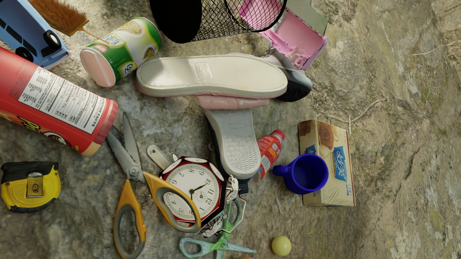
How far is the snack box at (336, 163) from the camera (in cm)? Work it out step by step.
Edges: (320, 121), (326, 206)
True span across the line of sight: about 21.8 cm
Span in the image = sqrt((326 - 320)^2 + (206 - 121)^2) = 85 px
Focal length: about 330 px
Distance = focal length * true span / span in the image = 330 * 21.8 / 85 = 84.6 cm
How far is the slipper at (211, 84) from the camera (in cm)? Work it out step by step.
Edges: (135, 81), (287, 81)
True span across the line of sight: about 27.4 cm
Span in the image = 287 - 135 = 152 px
Distance = focal length * true span / span in the image = 330 * 27.4 / 152 = 59.5 cm
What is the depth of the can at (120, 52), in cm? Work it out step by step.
Edges: (87, 73), (158, 30)
True span across the line of sight: about 13.3 cm
Span in the image = sqrt((158 - 87)^2 + (73 - 30)^2) = 83 px
Distance = focal length * true span / span in the image = 330 * 13.3 / 83 = 52.9 cm
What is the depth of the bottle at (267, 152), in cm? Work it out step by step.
Edges: (272, 131), (258, 182)
True span across the line of sight: about 11.0 cm
Span in the image = sqrt((272 - 258)^2 + (182 - 131)^2) = 53 px
Distance = focal length * true span / span in the image = 330 * 11.0 / 53 = 68.5 cm
